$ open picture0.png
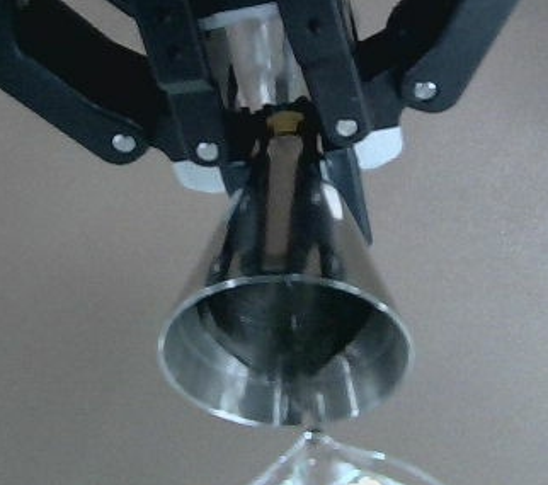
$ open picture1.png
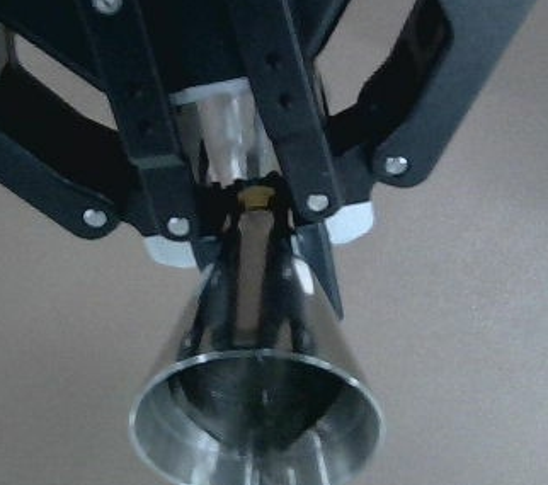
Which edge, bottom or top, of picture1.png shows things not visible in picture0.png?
top
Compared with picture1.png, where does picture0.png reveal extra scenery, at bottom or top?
bottom
